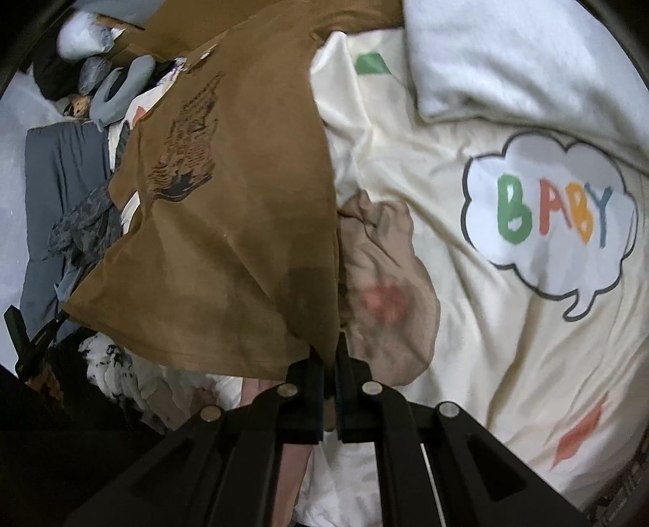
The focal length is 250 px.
Of the two, point (390,374) and point (528,239), the one nearest the camera is point (528,239).
The image puts point (460,228) at a depth of 0.16 m.
Of point (389,294) and point (117,212), the one in front from the camera's view is point (389,294).
The camera sees point (400,223) at a depth of 0.18 m.
distance from point (460,228) to point (117,212) is roughly 0.78 m
The distance separating point (528,239) and point (389,294) is roughly 0.12 m.
The distance between the lens and point (368,101) is 0.18 m.
